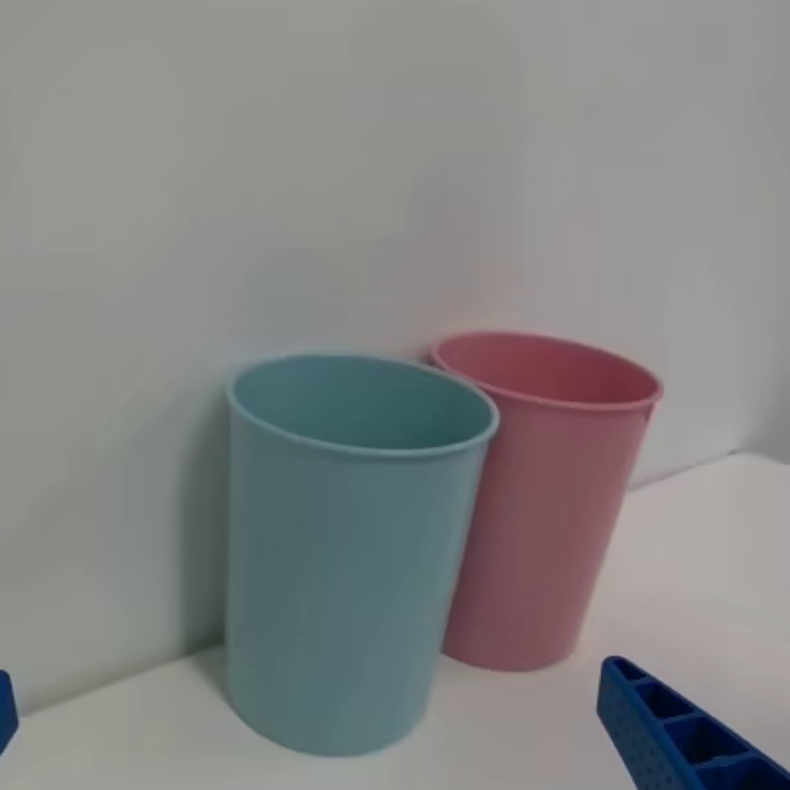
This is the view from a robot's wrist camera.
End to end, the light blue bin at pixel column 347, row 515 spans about 26 centimeters.
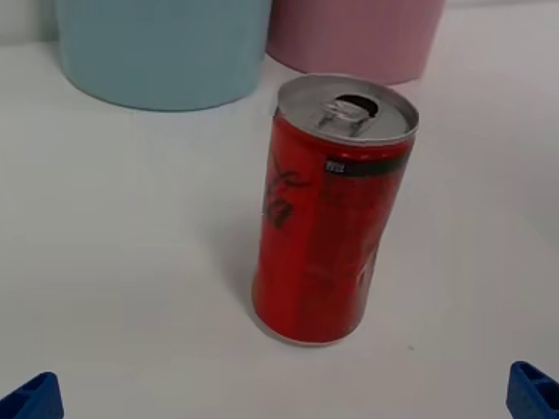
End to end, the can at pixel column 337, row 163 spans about 11 centimeters.
